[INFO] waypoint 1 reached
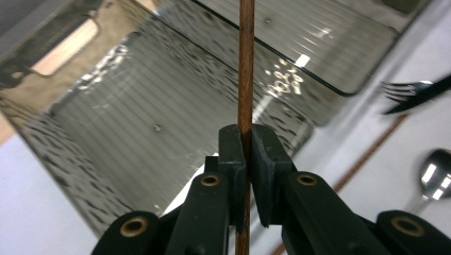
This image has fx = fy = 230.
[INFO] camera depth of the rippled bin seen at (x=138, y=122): 259 millimetres
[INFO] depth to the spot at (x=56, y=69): 263 millimetres
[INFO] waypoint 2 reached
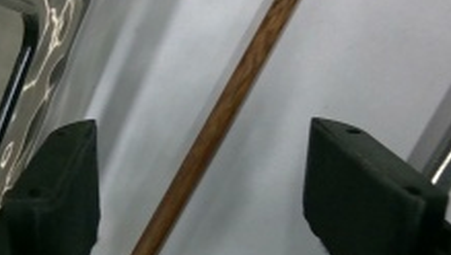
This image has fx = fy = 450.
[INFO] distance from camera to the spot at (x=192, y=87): 127 millimetres
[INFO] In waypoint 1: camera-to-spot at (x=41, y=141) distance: 201 millimetres
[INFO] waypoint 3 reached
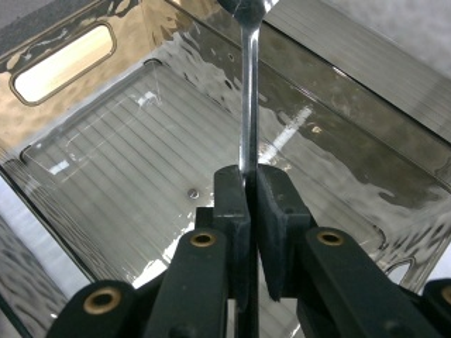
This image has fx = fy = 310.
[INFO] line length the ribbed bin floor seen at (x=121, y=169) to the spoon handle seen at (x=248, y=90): 179 millimetres
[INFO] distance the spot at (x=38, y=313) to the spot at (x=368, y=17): 364 millimetres
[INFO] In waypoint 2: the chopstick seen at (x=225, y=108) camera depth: 128 millimetres
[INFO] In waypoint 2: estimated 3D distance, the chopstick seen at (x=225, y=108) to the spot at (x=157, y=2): 35 millimetres
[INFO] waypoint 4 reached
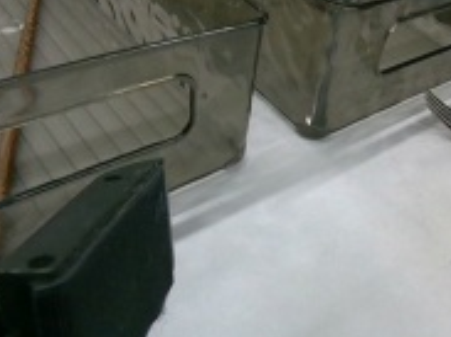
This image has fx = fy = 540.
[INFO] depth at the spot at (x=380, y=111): 294 millimetres
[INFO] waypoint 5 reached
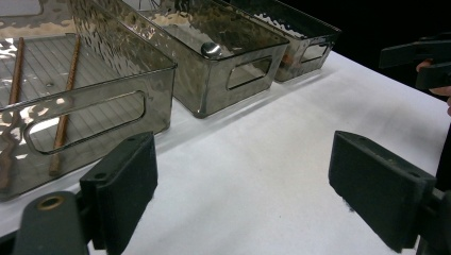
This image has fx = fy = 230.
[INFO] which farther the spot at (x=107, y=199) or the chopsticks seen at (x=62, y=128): the chopsticks seen at (x=62, y=128)
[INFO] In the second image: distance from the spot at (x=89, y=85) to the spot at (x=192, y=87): 30 millimetres
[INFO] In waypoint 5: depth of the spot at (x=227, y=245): 174 millimetres
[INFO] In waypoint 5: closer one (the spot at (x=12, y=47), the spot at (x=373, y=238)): the spot at (x=373, y=238)
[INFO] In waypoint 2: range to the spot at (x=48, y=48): 102 millimetres
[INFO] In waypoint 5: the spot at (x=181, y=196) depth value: 196 millimetres
